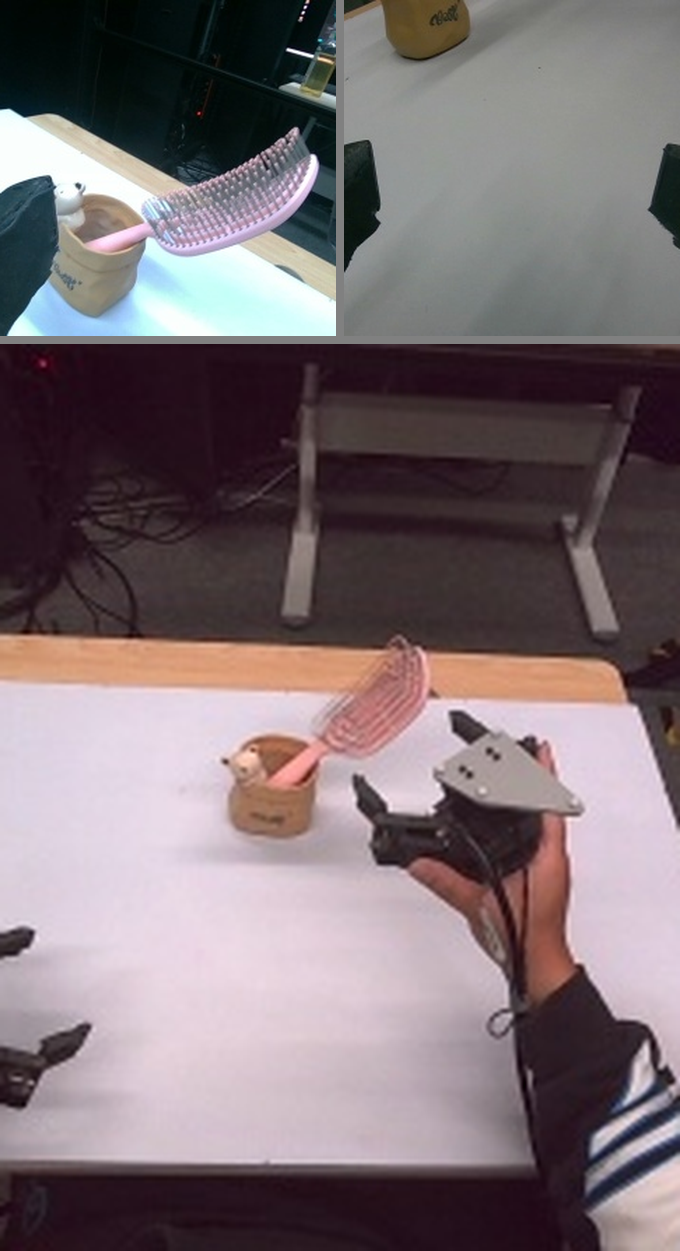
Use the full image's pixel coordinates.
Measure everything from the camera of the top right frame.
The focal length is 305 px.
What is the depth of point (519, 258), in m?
0.143
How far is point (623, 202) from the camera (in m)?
0.158
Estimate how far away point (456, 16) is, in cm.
28.8
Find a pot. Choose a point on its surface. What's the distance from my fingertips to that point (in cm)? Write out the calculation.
Where the fingertips would meet: at (520, 173), depth ~ 11.2 cm
Pot: at (425, 25), depth ~ 27.2 cm
Ahead = object depth - fingertip depth = 27.2 - 11.2 = 16.0 cm
Right of the fingertips ~ -7.1 cm
Down from the fingertips ~ -13.0 cm
Straight-line distance = sqrt(ahead**2 + right**2 + down**2) = sqrt(16.0**2 + (-7.1)**2 + (-13.0)**2) = 21.8 cm
